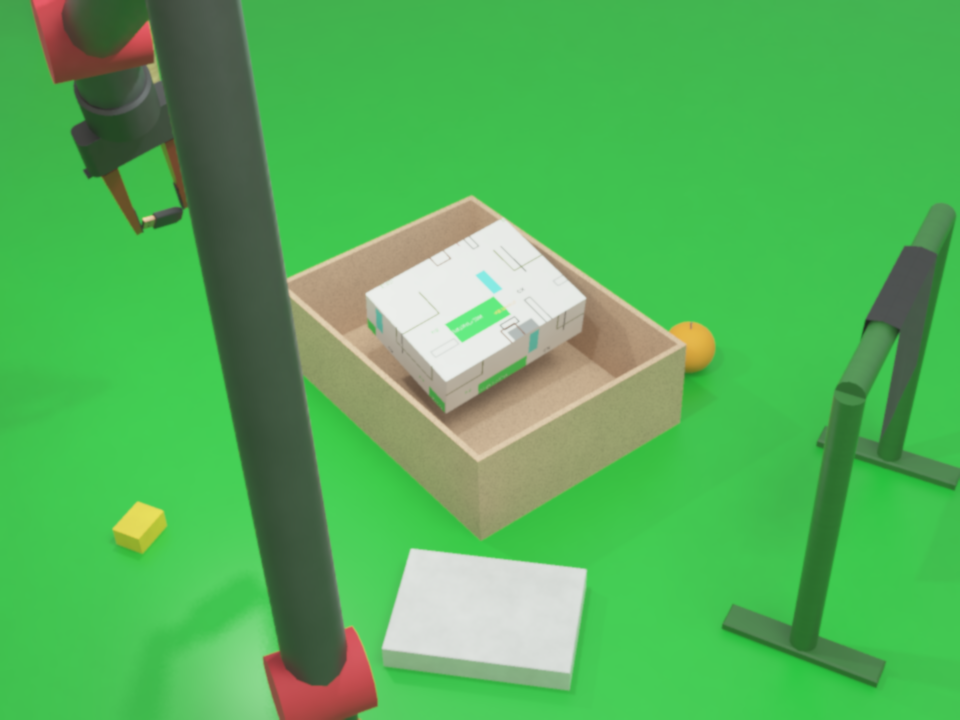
Query: Work out whether point (198,282) or the block near (139,527) is the more distant one.
Result: point (198,282)
Query: farther from camera: point (1,455) or the box near (486,619)?
Result: point (1,455)
Query: Please report the distance between the lens and the plug near (163,218). Roughly is fine.
Result: 5 feet
Query: Could you tell me how far apart the block near (139,527) and point (757,304) really are? Roughly is fine.
Result: 3 feet
